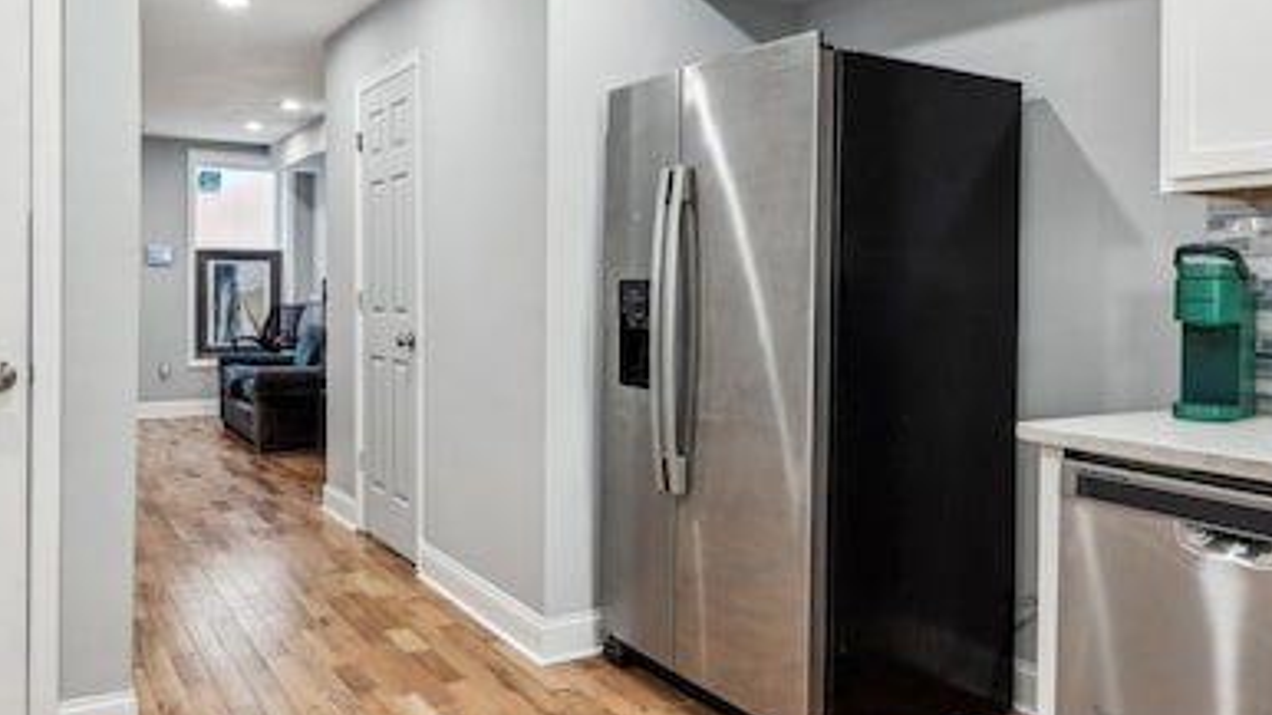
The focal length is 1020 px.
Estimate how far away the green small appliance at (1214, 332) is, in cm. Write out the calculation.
Endpoints: (1214, 242), (1214, 422)
True size ≈ 40.0 cm
Size in pixels = 422 − 242 = 180 px
Distance = focal length × true size ÷ size in pixels = 1020 × 40.0 ÷ 180 = 226.7 cm
